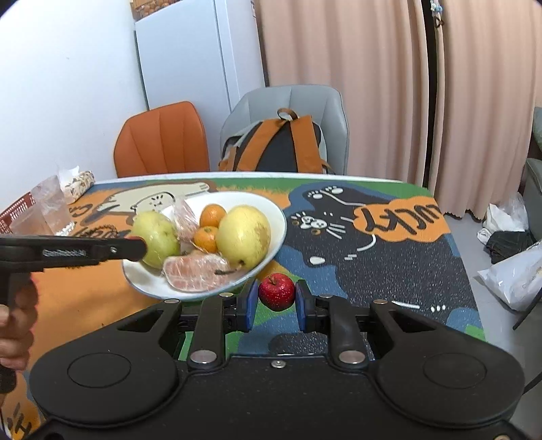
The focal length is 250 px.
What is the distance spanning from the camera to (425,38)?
0.934m

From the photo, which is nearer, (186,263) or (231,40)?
(186,263)

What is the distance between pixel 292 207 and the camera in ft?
1.309

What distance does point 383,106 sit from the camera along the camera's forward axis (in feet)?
4.162

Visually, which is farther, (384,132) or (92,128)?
(384,132)

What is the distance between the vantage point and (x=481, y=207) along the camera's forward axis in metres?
1.371

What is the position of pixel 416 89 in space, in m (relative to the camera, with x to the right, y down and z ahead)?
(0.795, -0.764, 1.140)

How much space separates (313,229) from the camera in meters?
0.345

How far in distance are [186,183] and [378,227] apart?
1.352 ft

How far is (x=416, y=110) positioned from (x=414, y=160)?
12.70 inches

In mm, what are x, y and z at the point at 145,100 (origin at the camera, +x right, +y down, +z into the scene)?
(-732, -679, 1132)

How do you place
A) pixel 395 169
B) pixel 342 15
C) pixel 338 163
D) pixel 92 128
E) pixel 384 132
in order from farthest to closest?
pixel 395 169
pixel 384 132
pixel 342 15
pixel 92 128
pixel 338 163

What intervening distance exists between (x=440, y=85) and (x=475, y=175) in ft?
2.119

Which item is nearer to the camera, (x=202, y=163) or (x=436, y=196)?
(x=202, y=163)

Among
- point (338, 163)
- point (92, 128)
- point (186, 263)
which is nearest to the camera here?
point (186, 263)

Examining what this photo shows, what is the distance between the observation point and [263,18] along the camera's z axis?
1.126 meters

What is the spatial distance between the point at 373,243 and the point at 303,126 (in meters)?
0.539

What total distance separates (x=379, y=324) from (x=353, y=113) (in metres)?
1.492

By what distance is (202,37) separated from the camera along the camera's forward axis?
0.882 m

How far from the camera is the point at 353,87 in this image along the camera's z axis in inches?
49.38

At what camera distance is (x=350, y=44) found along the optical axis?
1110mm

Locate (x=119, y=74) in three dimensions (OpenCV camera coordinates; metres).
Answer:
(-0.794, -0.746, 0.918)

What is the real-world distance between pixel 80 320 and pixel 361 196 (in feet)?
1.511
